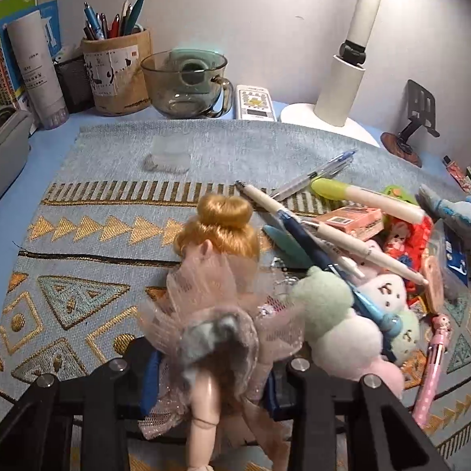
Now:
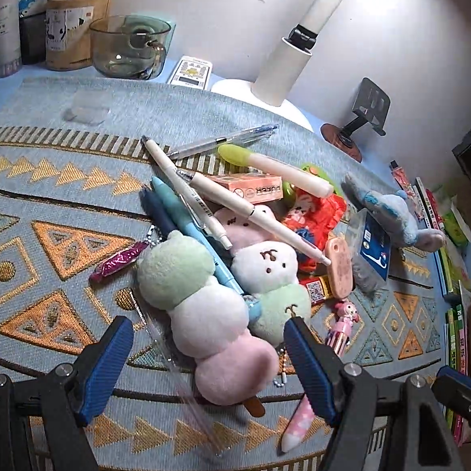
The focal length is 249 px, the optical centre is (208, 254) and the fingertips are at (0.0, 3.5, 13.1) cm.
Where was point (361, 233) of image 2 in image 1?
[443, 245]
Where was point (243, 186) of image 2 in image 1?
[355, 226]
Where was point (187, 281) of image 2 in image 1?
[331, 316]
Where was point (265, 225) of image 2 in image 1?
[378, 261]
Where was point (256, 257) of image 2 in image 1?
[375, 293]
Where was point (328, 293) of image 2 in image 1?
[426, 309]
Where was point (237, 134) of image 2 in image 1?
[324, 167]
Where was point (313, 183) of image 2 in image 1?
[408, 211]
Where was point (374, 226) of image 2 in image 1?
[451, 235]
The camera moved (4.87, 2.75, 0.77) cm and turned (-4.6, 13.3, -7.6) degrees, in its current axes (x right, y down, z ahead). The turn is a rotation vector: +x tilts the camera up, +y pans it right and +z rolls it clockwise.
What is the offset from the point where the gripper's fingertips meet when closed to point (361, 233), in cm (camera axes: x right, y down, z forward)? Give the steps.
In image 1: (443, 245)
Lens distortion: too large to triangulate
Depth ≈ 22.6 cm
Right of the camera ≈ 16.2 cm
Down from the camera ≈ -2.2 cm
From the fingertips = (right, down, depth) − fingertips = (16.2, -2.2, 22.6) − (0.0, 3.5, 13.1) = (16.2, -5.7, 9.5) cm
Would closing now pinch that exact spot? no
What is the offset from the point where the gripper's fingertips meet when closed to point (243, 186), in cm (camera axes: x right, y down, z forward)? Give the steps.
In image 1: (355, 226)
Lens distortion: too large to triangulate
Depth ≈ 17.8 cm
Right of the camera ≈ 2.6 cm
Down from the camera ≈ -5.0 cm
From the fingertips = (right, down, depth) − fingertips = (2.6, -5.0, 17.8) − (0.0, 3.5, 13.1) = (2.6, -8.5, 4.7) cm
Would closing now pinch that exact spot? no
